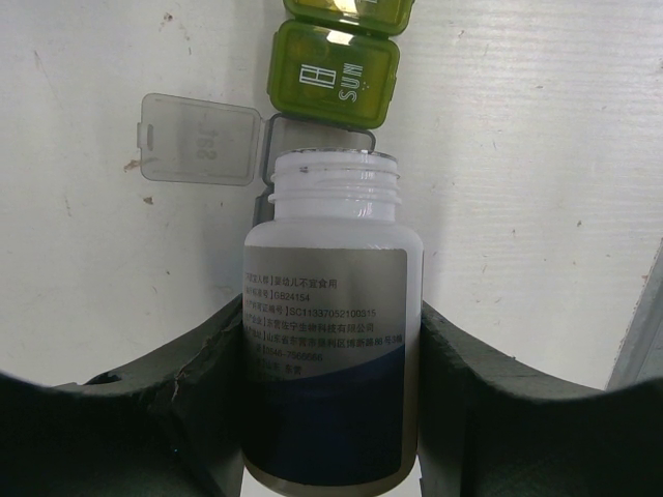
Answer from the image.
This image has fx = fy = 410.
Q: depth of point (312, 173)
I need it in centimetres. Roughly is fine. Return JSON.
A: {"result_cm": 10}
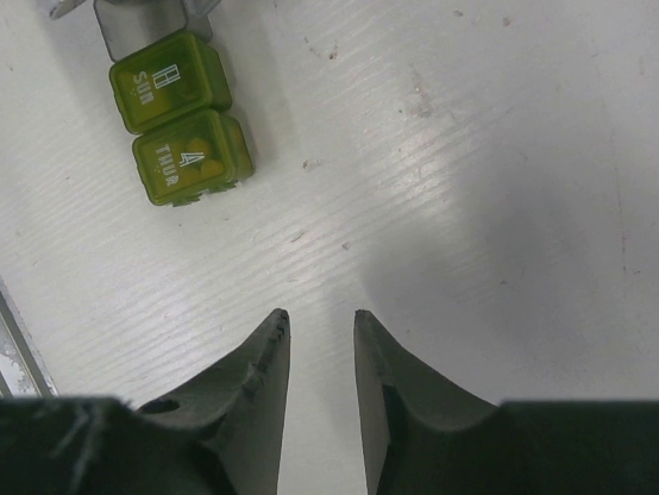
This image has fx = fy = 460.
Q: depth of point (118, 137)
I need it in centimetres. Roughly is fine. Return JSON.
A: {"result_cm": 21}
